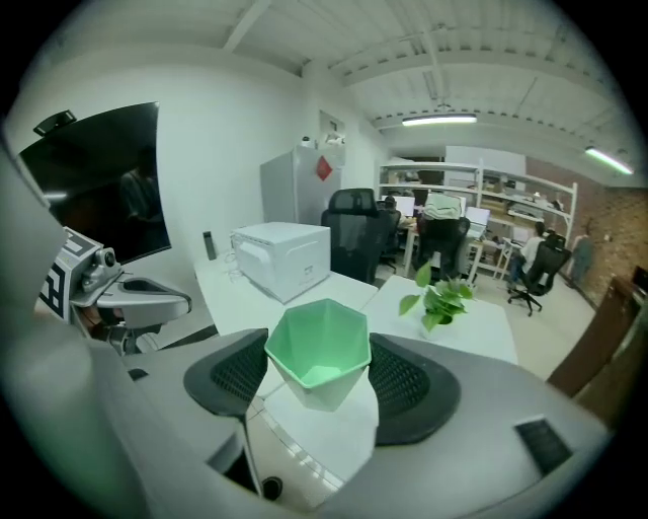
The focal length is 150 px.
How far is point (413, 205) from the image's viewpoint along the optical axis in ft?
7.763

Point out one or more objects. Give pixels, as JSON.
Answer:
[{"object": "green cup", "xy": [317, 350]}]

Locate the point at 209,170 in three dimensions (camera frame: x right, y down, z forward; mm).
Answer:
(-854, -676, 947)

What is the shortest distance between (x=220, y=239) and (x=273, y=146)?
101.4 cm

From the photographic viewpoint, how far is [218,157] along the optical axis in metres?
0.963

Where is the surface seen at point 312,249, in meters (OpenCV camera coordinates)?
(-0.025, -0.030, 0.612)

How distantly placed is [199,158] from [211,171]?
0.452ft

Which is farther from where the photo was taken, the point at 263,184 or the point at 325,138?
the point at 325,138

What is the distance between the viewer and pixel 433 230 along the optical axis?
4.172 ft

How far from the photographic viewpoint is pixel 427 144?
2551mm

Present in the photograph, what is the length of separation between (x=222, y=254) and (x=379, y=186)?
10.352ft

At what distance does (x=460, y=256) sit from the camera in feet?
3.957

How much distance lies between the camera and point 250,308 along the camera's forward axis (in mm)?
551

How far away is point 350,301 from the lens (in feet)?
1.914

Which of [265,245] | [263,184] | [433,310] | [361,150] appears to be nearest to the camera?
[433,310]

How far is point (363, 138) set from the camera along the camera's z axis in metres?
2.346

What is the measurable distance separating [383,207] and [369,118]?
214.3cm

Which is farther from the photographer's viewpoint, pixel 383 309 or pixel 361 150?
pixel 361 150
